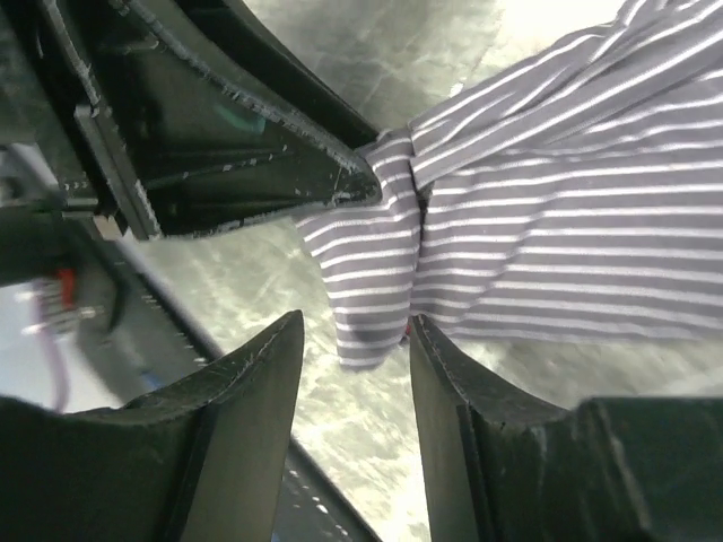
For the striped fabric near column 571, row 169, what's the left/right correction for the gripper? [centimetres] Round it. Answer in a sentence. Compared with the fingertips, the striped fabric near column 571, row 169 sits off to the side by 7 centimetres to the right.
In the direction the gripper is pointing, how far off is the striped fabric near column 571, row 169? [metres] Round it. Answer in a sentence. Counting only the direction the gripper points, the striped fabric near column 571, row 169 is ahead of the jaw tips by 0.03 metres.
